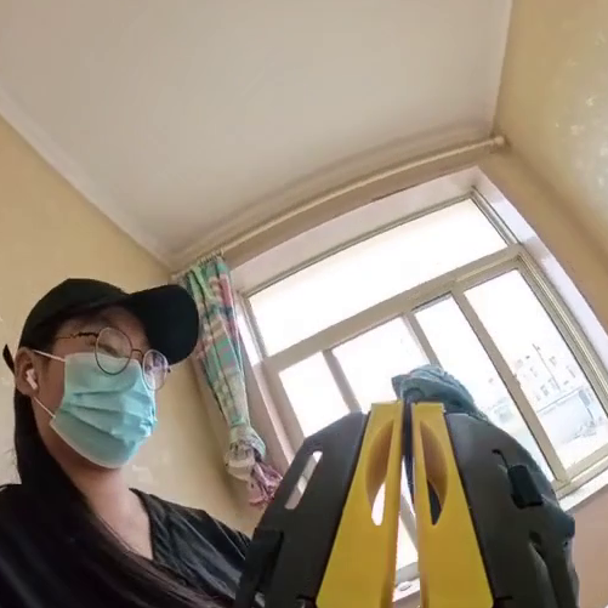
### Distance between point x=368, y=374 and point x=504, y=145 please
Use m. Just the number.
1.80

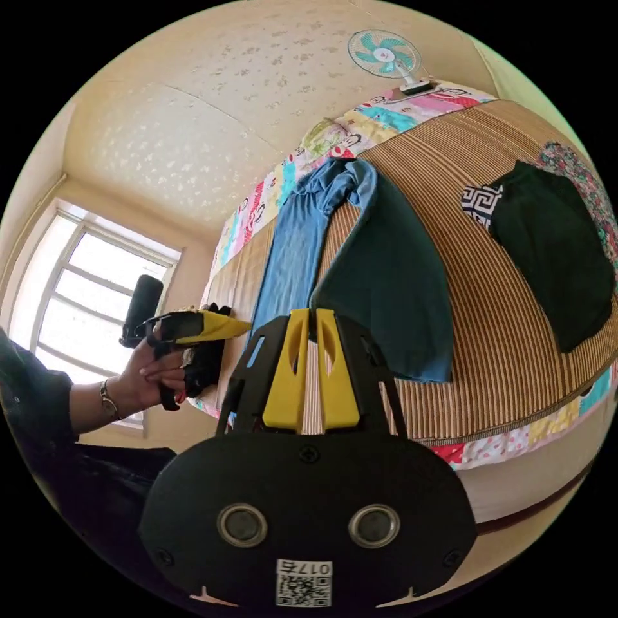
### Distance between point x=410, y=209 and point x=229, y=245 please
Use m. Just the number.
1.17

